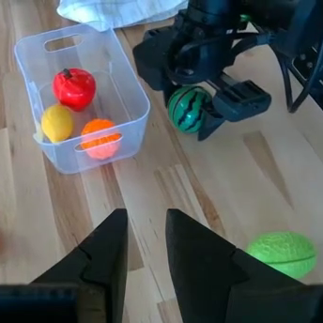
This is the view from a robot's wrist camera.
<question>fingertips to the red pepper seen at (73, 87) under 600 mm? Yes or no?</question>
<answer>yes</answer>
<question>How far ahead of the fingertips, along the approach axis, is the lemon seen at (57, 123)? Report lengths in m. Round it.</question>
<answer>0.29 m</answer>
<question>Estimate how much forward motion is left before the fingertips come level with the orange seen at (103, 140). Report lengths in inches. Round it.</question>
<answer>10 in</answer>
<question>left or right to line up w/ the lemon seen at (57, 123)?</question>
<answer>left</answer>
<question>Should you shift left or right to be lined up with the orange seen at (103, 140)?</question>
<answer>left</answer>
